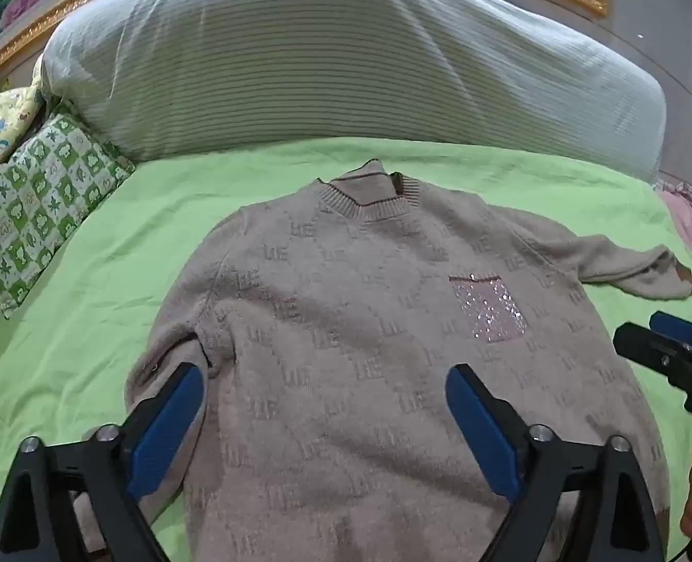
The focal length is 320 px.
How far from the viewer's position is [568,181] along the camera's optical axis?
52.9 cm

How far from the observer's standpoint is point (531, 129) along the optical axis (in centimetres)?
51.0

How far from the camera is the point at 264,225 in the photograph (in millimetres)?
395

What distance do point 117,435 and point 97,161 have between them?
57.8 centimetres

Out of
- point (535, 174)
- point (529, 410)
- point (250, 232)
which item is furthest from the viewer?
point (535, 174)

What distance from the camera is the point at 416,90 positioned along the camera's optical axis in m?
0.457

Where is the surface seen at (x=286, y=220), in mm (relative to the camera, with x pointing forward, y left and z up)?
(400, 75, 77)

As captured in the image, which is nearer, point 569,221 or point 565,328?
point 565,328

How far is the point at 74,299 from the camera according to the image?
0.344 meters

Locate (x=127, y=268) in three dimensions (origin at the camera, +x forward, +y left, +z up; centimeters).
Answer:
(38.4, 31.6, 1.7)

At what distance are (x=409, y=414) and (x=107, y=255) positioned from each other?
0.470m

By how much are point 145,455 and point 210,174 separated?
0.510 m

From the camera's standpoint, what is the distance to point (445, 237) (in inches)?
16.84

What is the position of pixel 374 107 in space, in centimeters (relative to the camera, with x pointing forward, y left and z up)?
(47.8, -5.1, 29.0)

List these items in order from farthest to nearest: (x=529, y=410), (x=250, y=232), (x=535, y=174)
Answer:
(x=535, y=174), (x=250, y=232), (x=529, y=410)

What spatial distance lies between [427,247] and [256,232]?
0.724ft

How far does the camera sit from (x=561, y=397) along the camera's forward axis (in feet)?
0.896

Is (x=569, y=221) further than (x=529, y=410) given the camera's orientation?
Yes

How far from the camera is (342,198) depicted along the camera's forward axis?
43.0 centimetres

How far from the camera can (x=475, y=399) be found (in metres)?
0.096

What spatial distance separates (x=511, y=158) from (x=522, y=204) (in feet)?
0.381

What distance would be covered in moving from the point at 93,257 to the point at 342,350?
0.416 m

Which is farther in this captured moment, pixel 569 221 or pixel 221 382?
pixel 569 221
